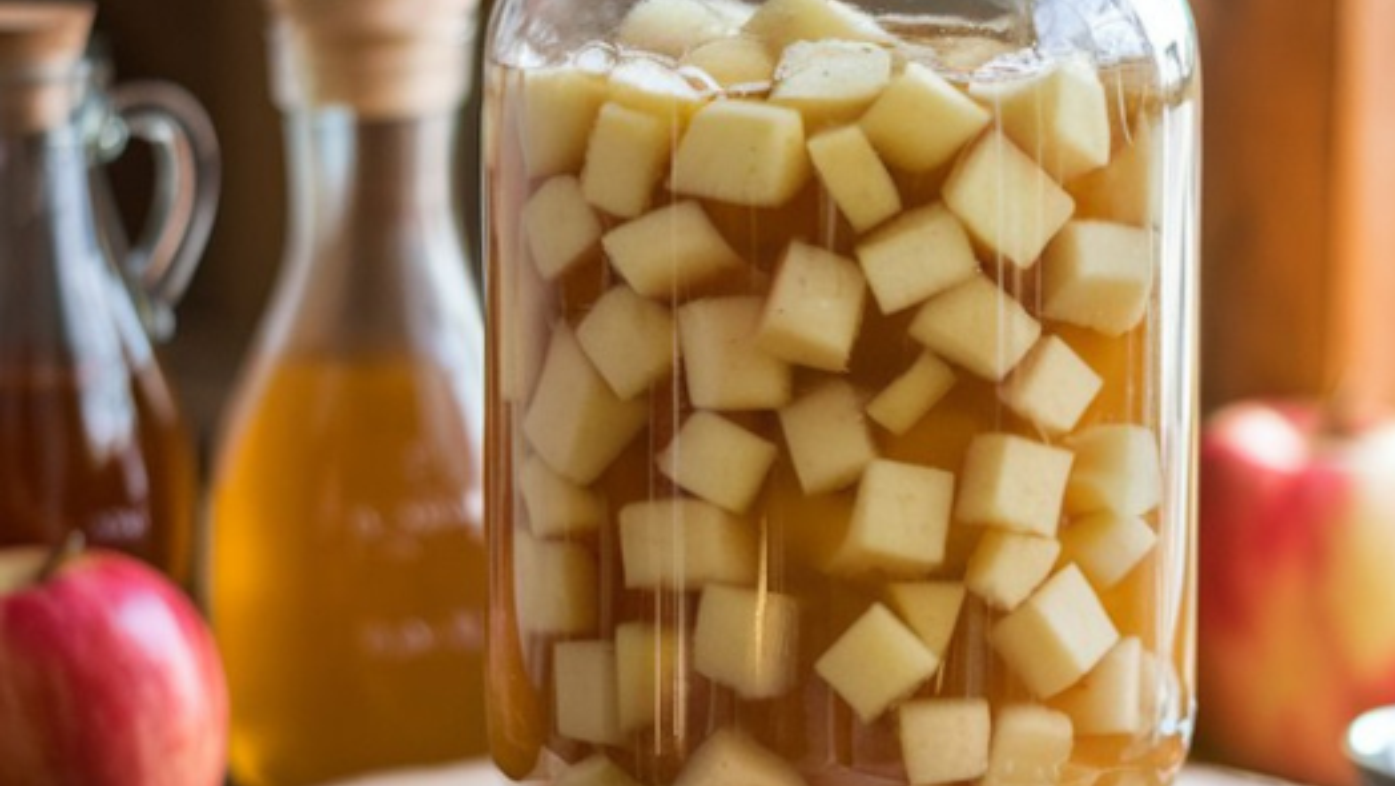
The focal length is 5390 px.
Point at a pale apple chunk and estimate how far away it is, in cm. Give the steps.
Pixel: (579, 414)
Opposite edges: (557, 329), (595, 480)
Span in the image = sqrt((595 - 557)^2 + (480 - 329)^2) = 156 px
Actual span ≈ 3.0 cm
Distance = focal length * actual span / span in the image = 5390 * 3.0 / 156 = 103.7 cm
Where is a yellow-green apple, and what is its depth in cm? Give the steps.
Pixel: (1343, 582)
Opposite edges: (1284, 774), (1391, 411)
Span in the image = sqrt((1391 - 1284)^2 + (774 - 411)^2) = 378 px
Actual span ≈ 9.8 cm
Distance = focal length * actual span / span in the image = 5390 * 9.8 / 378 = 139.7 cm
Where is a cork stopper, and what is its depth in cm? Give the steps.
Pixel: (371, 30)
Opposite edges: (270, 27), (475, 35)
Span in the image = sqrt((475 - 270)^2 + (35 - 27)^2) = 205 px
Actual span ≈ 4.8 cm
Distance = focal length * actual span / span in the image = 5390 * 4.8 / 205 = 126.2 cm
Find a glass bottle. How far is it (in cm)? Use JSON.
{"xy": [837, 342], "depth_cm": 102.3}
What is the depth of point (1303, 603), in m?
1.393
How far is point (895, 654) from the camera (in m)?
1.031
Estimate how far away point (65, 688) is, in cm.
115.6
